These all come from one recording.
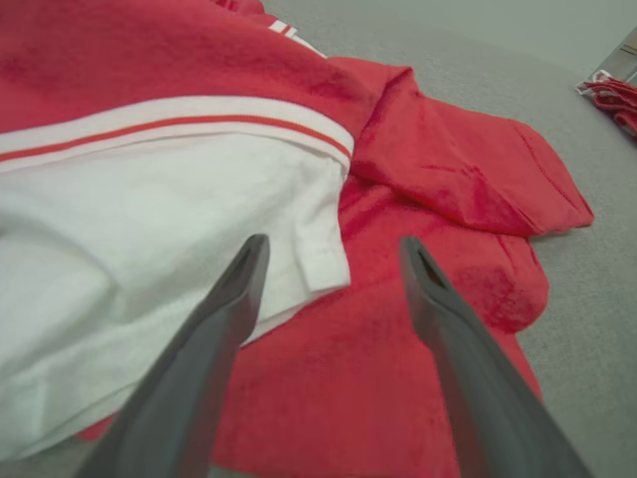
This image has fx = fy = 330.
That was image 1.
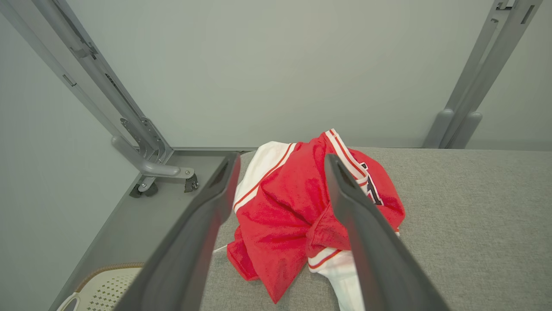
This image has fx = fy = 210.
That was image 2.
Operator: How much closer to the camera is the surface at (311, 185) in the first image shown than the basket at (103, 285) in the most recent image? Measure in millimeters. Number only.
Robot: 371
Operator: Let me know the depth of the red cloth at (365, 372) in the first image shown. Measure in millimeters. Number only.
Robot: 125
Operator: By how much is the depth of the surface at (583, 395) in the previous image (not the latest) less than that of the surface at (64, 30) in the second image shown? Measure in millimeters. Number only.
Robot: 370
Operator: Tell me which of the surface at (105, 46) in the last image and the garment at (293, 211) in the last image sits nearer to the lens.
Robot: garment at (293, 211) in the last image
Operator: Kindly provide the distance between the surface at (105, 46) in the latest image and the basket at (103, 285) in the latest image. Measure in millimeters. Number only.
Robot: 644
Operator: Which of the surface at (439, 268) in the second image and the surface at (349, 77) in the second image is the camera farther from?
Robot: surface at (349, 77) in the second image
